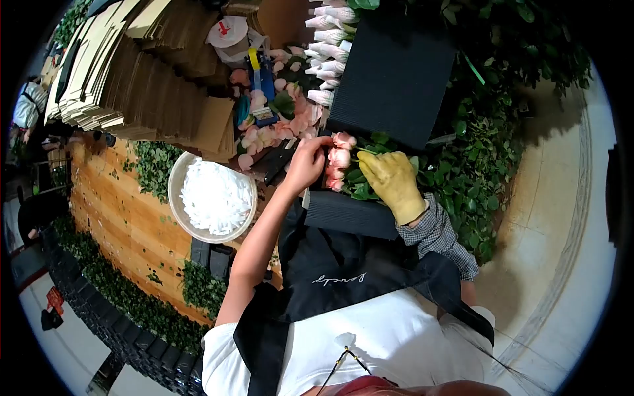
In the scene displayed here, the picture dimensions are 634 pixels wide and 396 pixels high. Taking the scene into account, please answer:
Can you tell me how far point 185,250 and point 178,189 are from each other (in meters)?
0.709

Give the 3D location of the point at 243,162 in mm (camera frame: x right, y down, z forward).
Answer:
(-192, -92, 535)

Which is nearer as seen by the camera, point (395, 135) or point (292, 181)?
point (395, 135)

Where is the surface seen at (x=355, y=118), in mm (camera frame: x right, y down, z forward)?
(78, -144, 349)

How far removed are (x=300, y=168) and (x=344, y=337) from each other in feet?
1.066

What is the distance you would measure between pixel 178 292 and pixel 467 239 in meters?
2.228

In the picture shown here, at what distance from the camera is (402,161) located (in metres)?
0.340

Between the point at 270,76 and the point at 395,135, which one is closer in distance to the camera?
the point at 395,135

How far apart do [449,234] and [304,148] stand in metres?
0.356

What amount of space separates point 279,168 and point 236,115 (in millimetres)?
205

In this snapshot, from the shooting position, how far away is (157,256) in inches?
58.57

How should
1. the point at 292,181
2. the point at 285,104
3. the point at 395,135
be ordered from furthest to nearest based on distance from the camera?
1. the point at 285,104
2. the point at 292,181
3. the point at 395,135

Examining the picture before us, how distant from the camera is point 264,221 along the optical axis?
0.412 metres

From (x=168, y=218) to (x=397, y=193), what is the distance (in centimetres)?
185.6

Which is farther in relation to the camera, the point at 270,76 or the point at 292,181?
the point at 270,76

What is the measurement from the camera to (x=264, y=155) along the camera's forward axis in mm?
542

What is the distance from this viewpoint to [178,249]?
4.901ft

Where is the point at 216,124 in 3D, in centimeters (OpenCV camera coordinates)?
(-25.0, -18.7, 46.0)

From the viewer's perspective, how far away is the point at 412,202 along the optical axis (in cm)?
34.0

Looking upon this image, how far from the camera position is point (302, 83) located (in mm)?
498

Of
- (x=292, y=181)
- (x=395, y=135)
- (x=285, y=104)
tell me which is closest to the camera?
(x=395, y=135)

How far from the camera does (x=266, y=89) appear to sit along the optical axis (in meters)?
0.479

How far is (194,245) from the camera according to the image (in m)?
1.345
